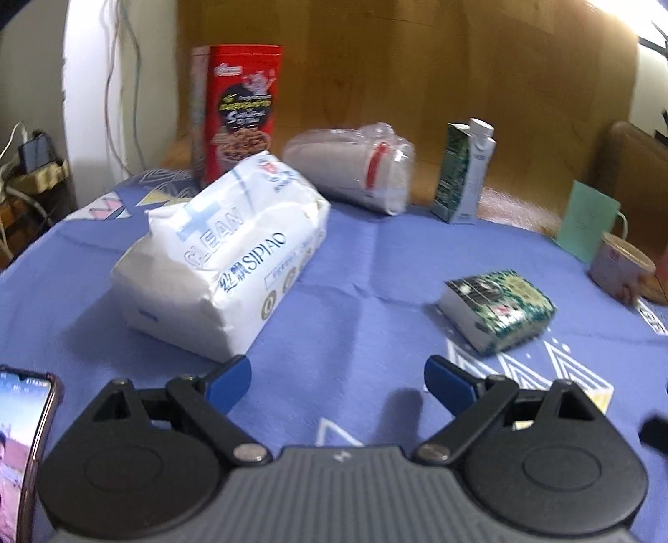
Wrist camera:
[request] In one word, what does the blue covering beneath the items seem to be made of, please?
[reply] Fabric
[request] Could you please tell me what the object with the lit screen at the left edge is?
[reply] A mobile phone
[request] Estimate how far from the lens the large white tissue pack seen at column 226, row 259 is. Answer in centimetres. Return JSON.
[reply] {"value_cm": 13.8}
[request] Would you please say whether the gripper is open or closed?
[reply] The gripper is open.
